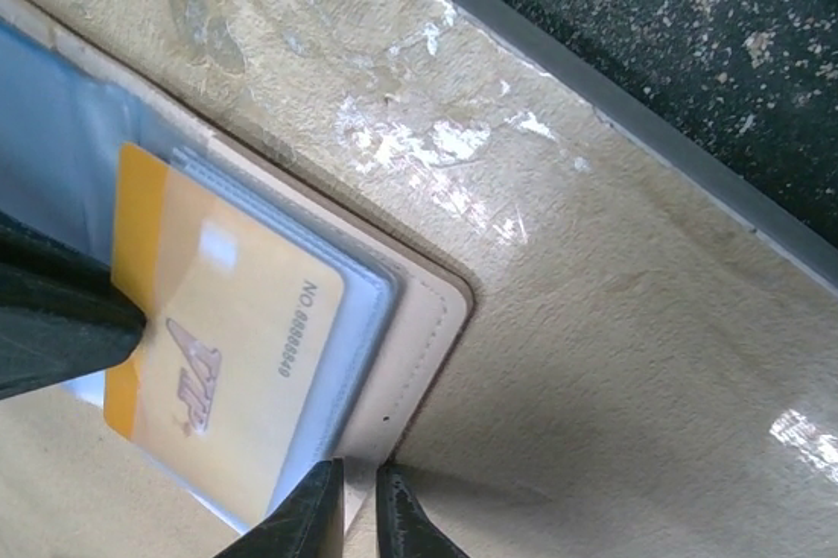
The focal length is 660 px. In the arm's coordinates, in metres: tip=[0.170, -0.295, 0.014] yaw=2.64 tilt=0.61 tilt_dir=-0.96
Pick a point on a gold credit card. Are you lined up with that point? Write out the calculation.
Gold credit card: at (238, 295)
Going straight down, the gripper lands at: (372, 463)
Error right in the image ~ -0.028 m
Error up in the image ~ 0.038 m
Image right, in the arm's axes = (cos(yaw), sin(yaw)) = (cos(2.64), sin(2.64)) = (-0.877, 0.481)
Image up, in the arm's axes = (-sin(yaw), cos(yaw)) = (-0.481, -0.877)
Move = error right * image right + error up * image up = -0.028 * (-0.877, 0.481) + 0.038 * (-0.481, -0.877) = (0.006, -0.047) m
New position = tip + move = (0.170, -0.295) + (0.006, -0.047) = (0.176, -0.342) m
Distance to move = sqrt(0.006**2 + (-0.047)**2) = 0.047 m
Lined up (within 0.02 m)? 0.047 >= 0.02, so no
